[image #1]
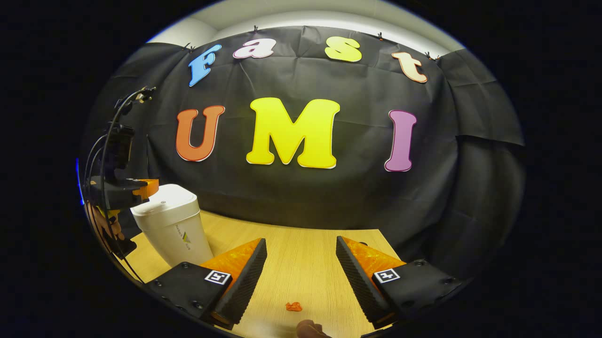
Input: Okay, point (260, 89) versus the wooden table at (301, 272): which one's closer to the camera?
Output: The nearer one is the wooden table at (301, 272).
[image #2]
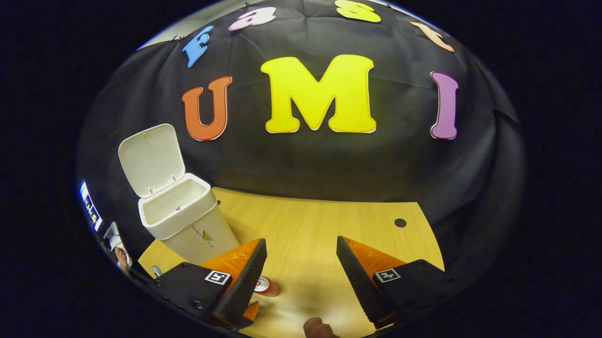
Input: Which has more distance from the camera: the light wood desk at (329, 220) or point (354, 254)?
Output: The light wood desk at (329, 220) sits farther back.
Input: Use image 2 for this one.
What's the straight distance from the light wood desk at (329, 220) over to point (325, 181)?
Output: About 170 mm, straight-line.
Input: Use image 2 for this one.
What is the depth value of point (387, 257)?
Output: Approximately 90 mm.
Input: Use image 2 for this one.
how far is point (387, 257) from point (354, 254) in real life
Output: Around 29 mm.
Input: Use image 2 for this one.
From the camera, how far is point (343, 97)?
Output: I'd estimate 394 mm.
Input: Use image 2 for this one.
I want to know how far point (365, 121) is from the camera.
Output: Depth: 415 mm.
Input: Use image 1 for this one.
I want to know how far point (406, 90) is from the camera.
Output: I'd estimate 541 mm.
